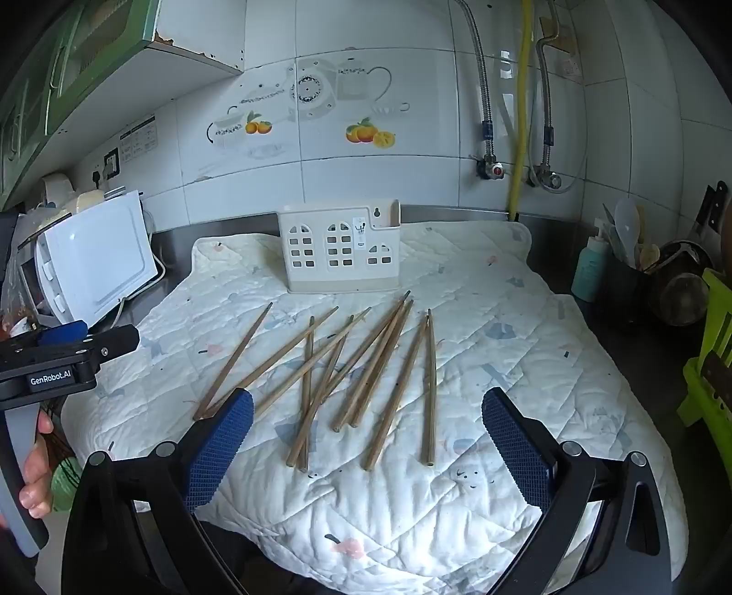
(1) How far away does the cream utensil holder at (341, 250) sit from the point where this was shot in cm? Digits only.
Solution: 43.2
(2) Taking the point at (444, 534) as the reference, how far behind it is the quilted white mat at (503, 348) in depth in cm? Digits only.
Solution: 16.9
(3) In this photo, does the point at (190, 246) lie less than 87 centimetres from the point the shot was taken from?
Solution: Yes
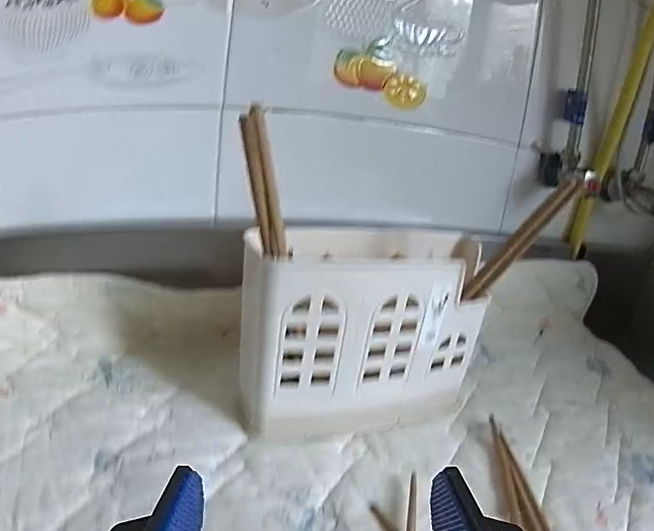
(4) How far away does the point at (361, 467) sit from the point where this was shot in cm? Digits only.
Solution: 33.3
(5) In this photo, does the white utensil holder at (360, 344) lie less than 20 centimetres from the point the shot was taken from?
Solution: No
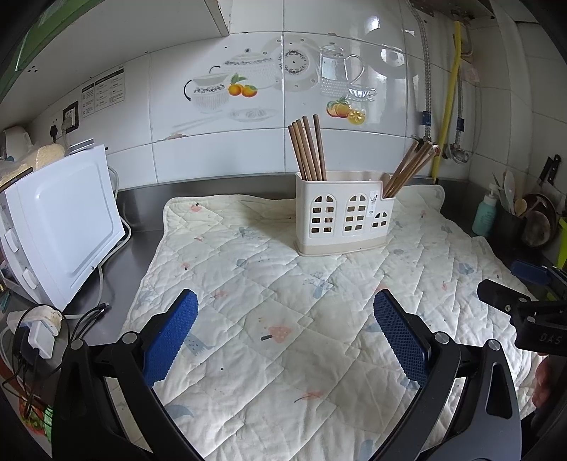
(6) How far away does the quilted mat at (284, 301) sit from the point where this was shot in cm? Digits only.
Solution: 29.9
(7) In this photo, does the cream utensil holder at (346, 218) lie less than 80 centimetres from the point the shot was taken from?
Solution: Yes
